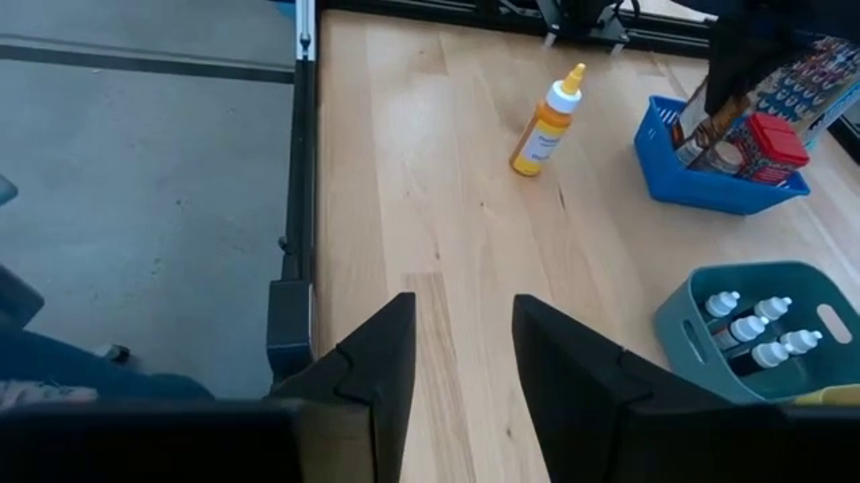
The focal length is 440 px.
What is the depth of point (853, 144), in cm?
60.2
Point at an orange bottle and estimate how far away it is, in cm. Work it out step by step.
Location: (547, 126)
Edges: (517, 172), (585, 65)
Size in pixels = √((585 - 517)² + (172 - 65)²) = 127 px
Actual size ≈ 11.6 cm
Depth = focal length × actual size / size in pixels = 440 × 11.6 / 127 = 40.2 cm
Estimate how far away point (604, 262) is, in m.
0.404
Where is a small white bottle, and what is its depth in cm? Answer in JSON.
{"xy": [745, 329], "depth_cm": 35.0}
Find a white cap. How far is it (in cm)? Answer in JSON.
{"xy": [720, 303], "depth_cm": 35.6}
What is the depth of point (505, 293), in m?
0.364
